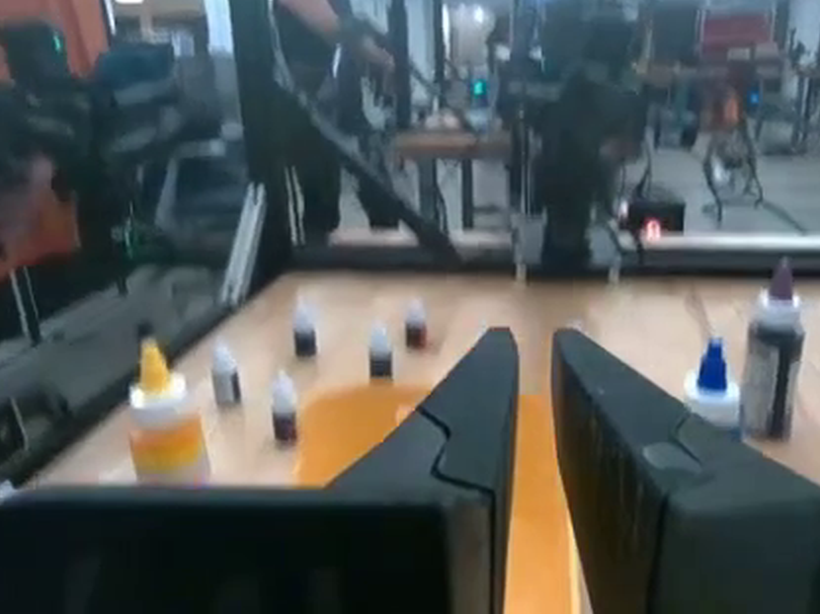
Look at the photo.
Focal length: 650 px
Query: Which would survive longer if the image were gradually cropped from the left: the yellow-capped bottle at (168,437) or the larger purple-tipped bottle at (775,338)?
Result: The larger purple-tipped bottle
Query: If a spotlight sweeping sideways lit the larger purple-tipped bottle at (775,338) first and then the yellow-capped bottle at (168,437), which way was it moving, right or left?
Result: Left
